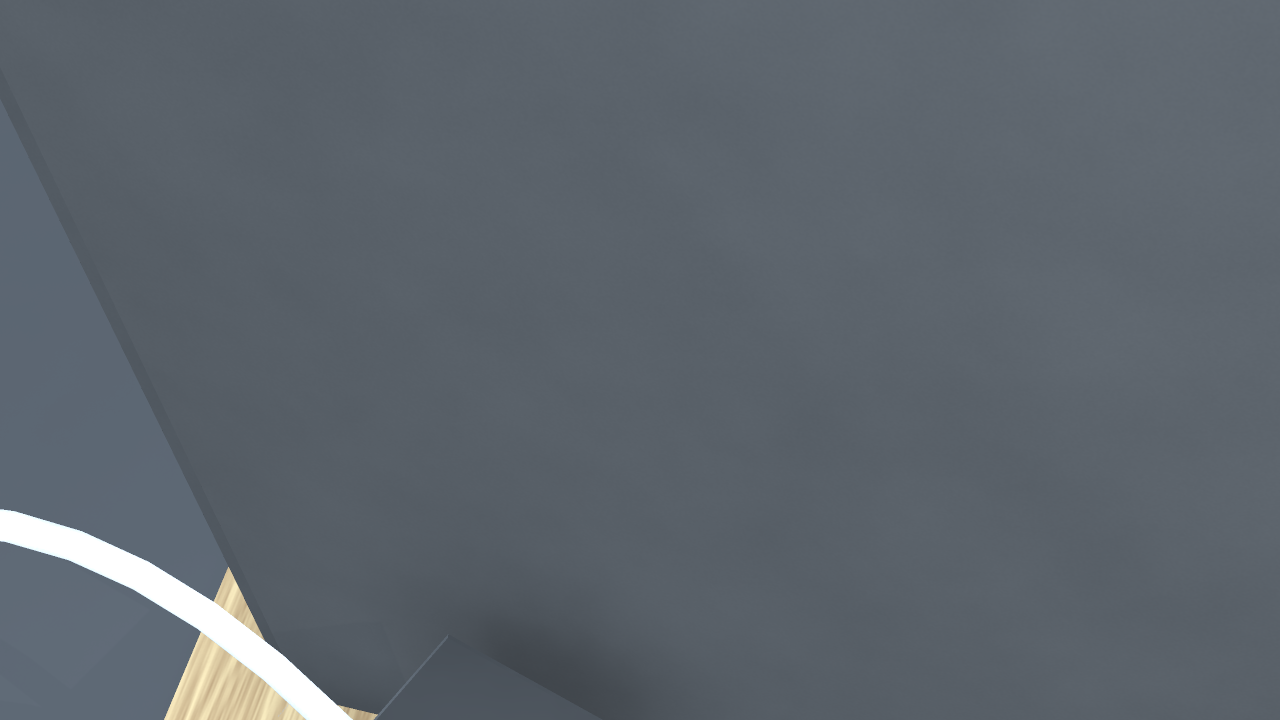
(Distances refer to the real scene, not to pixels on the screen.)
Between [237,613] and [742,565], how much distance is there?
0.245 metres

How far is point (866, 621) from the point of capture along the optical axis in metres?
0.479

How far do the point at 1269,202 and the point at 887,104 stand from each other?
7.2 centimetres

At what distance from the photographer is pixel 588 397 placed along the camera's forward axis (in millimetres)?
448

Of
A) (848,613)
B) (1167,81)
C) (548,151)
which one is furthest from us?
(848,613)

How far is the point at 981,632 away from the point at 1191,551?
0.068 metres

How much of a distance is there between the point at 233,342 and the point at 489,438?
73mm

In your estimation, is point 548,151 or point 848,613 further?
point 848,613

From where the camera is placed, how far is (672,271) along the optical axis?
40.4 centimetres

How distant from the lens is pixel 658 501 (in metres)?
0.470

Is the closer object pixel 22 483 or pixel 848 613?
pixel 848 613

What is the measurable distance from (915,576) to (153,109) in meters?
0.216

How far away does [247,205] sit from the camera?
1.432 feet

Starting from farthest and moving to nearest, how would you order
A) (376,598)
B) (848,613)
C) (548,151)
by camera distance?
(376,598) > (848,613) > (548,151)

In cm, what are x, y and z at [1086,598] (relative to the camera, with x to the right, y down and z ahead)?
(10.7, 5.7, 44.1)

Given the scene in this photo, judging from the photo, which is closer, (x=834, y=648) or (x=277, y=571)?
(x=834, y=648)

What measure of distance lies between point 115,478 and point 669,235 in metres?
0.380

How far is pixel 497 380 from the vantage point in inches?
17.90

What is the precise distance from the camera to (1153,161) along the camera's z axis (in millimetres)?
338

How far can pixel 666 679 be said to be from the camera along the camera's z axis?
53.4 cm

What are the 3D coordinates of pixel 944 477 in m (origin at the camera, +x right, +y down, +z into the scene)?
(0.071, 0.027, 0.425)

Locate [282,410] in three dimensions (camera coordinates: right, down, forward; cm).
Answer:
(-9.7, 1.4, 49.7)

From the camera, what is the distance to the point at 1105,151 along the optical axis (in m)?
0.340
